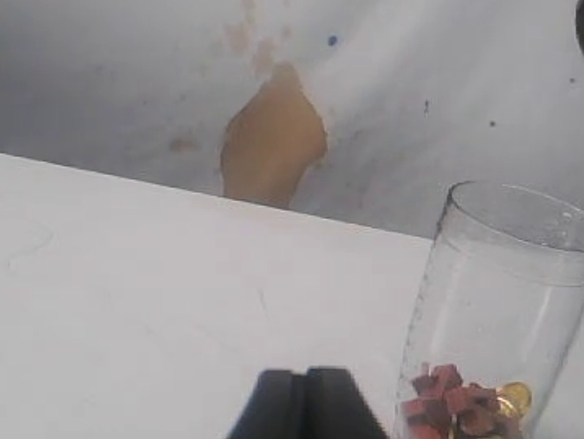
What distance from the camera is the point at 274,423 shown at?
0.318 feet

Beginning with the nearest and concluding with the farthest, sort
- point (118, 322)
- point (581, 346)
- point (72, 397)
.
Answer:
point (72, 397), point (118, 322), point (581, 346)

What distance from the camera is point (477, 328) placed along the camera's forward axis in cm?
40.0

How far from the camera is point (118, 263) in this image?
0.605 metres

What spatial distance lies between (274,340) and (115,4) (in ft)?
1.472

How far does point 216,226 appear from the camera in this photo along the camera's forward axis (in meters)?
0.705

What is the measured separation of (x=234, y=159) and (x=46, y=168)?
0.213m

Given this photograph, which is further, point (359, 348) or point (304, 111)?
point (304, 111)

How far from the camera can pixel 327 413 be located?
100mm

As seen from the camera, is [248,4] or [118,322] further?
[248,4]

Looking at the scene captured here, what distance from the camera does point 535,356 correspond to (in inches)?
15.89

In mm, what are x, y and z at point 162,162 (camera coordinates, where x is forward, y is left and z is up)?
(890, 144, 64)

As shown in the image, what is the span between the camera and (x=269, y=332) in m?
0.557

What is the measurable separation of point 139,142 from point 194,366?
0.435 m

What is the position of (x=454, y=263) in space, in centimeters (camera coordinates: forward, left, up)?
(39.9, -8.0, -2.2)

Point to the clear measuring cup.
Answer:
(498, 332)

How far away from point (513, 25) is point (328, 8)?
0.603ft

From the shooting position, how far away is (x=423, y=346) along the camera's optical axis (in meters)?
0.429
